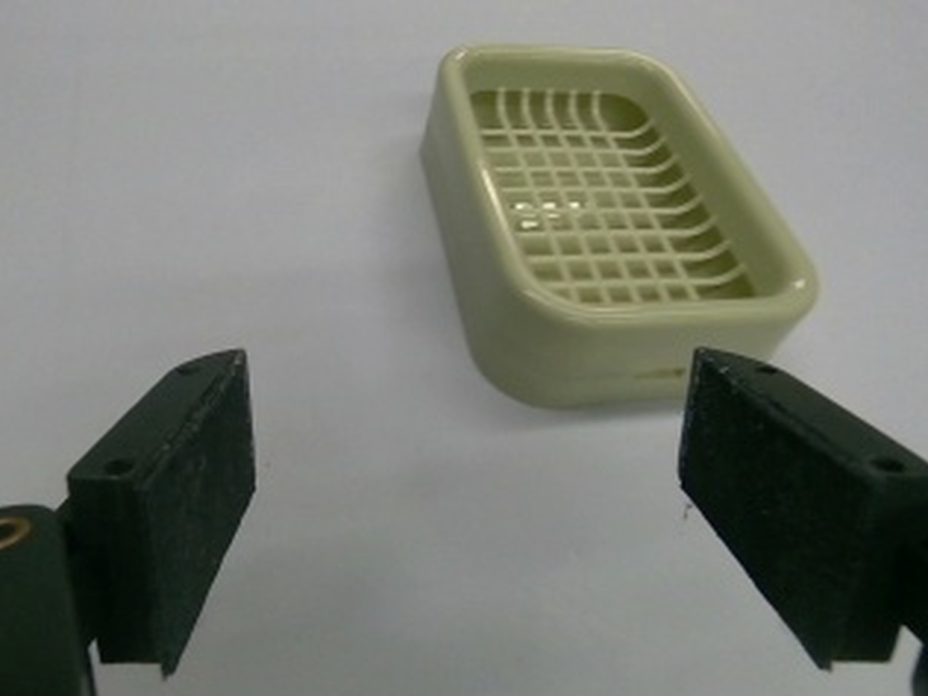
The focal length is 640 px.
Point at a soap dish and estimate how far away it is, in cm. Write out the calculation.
Location: (612, 212)
Edge pixels: (447, 253), (752, 179)
Size in the image = sqrt((752 - 447)^2 + (253 - 179)^2) = 314 px
Physical size: about 9.1 cm
Depth = focal length * physical size / size in the image = 640 * 9.1 / 314 = 18.5 cm
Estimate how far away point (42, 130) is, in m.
0.211
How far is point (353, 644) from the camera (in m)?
0.128
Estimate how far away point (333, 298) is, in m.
0.182
